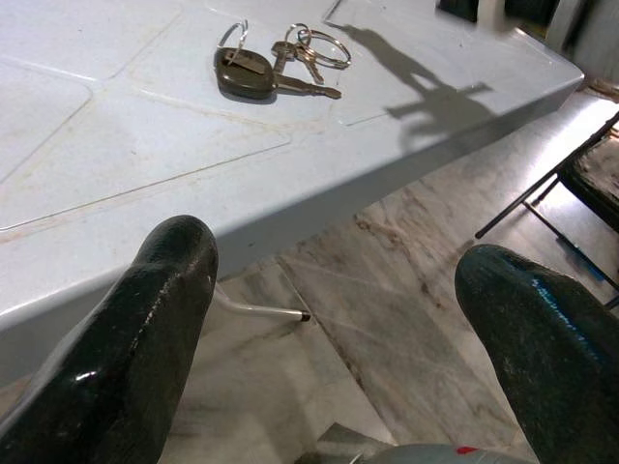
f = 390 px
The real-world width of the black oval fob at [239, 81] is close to 34 millimeters.
